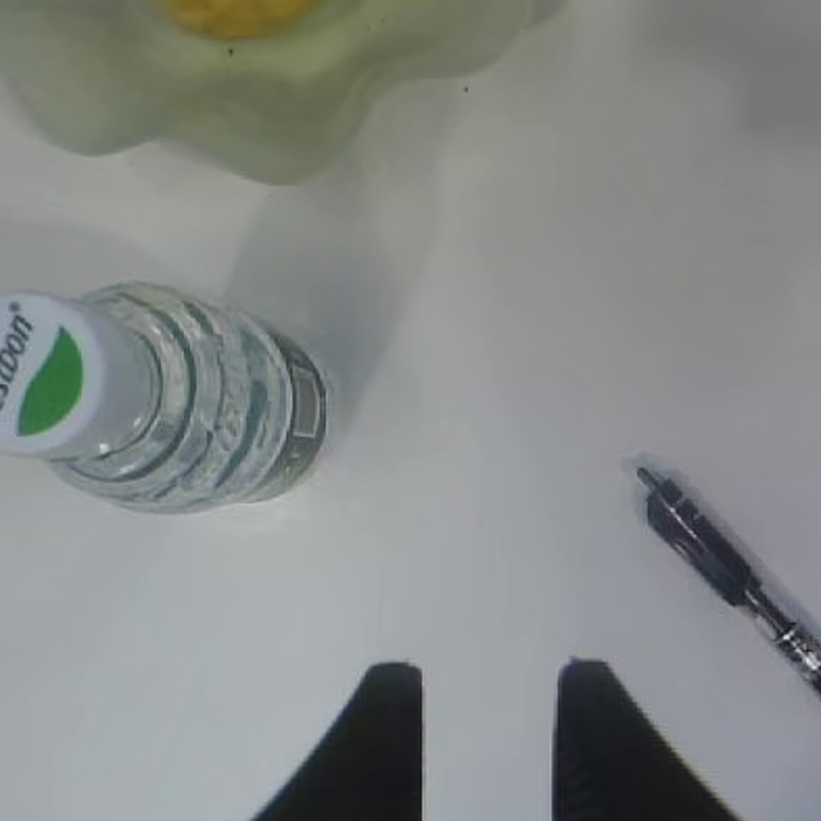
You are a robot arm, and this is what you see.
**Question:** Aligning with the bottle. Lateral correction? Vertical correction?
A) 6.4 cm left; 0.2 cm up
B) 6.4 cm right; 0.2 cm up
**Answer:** A) 6.4 cm left; 0.2 cm up

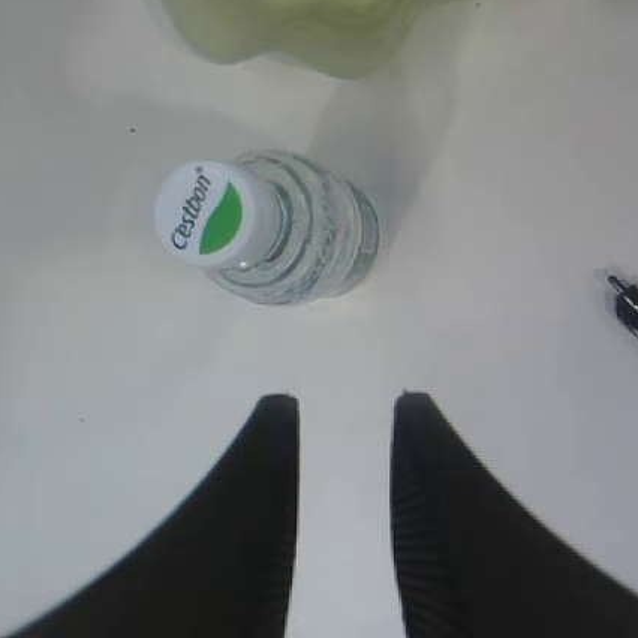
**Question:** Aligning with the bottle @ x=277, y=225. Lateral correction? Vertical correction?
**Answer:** 1.9 cm left; 0.2 cm up

